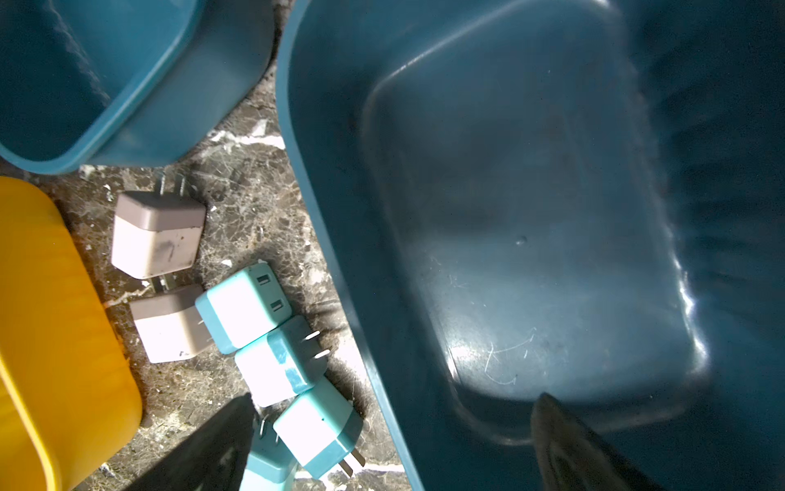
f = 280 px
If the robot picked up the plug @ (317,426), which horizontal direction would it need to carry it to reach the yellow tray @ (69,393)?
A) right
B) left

B)

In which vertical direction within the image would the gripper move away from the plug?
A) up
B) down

A)

